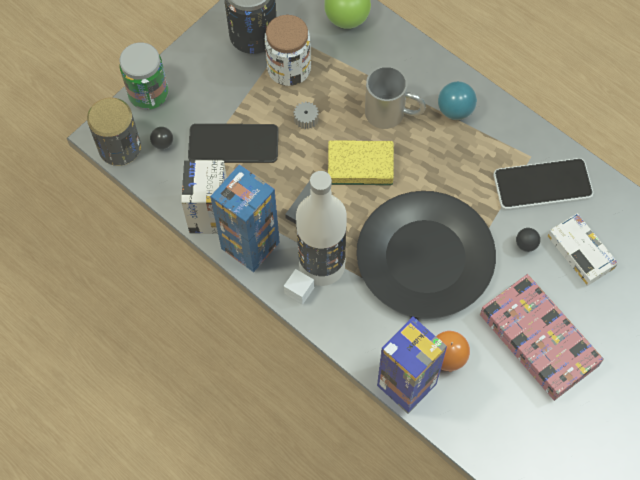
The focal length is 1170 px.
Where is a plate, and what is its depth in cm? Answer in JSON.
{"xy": [426, 254], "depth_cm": 192.6}
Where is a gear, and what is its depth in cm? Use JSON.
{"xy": [306, 115], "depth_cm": 201.6}
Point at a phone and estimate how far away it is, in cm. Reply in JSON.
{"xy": [543, 184], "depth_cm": 197.4}
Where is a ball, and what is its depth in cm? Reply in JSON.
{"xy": [528, 239], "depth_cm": 189.9}
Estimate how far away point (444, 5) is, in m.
2.889
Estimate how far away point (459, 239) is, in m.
1.937
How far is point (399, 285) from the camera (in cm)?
190.3
